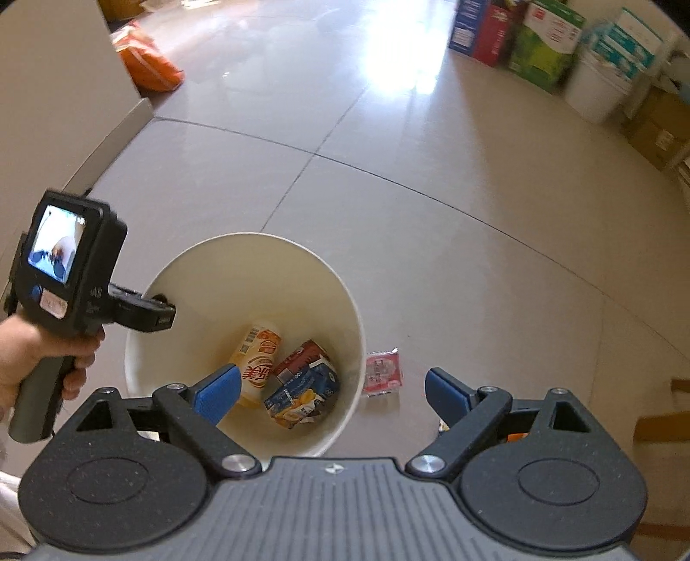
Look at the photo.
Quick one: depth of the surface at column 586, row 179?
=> The surface at column 586, row 179 sits 70.7 cm from the camera.
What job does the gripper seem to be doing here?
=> It seems to be gathering small packaged items into a round white container.
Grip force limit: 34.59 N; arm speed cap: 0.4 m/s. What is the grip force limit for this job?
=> 34.59 N
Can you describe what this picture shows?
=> A gripper with blue-padded fingers is over a shiny tiled floor, near a white bowl-like container holding packaged items, with a small pink packet beside it and a hand holding a black device with a screen on the left.
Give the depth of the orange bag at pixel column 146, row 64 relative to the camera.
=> The distance from the camera to the orange bag at pixel column 146, row 64 is 66.0 cm.
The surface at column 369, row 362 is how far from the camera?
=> The depth at the surface at column 369, row 362 is 51.5 cm.
